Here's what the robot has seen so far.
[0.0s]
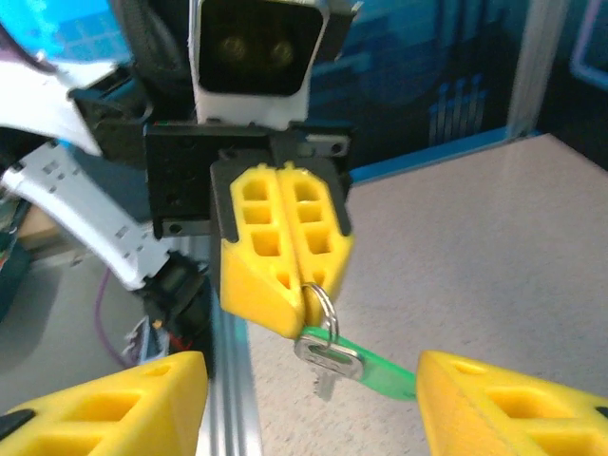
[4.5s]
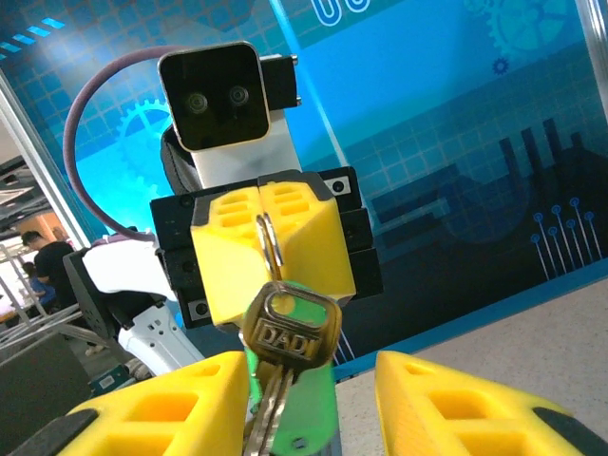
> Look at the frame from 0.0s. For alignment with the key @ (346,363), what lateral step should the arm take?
Right by 1.2 cm.
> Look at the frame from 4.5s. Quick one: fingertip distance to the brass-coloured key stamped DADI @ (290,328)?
1.6 cm.
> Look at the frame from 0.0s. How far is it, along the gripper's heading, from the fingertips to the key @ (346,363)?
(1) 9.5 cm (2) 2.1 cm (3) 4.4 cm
2
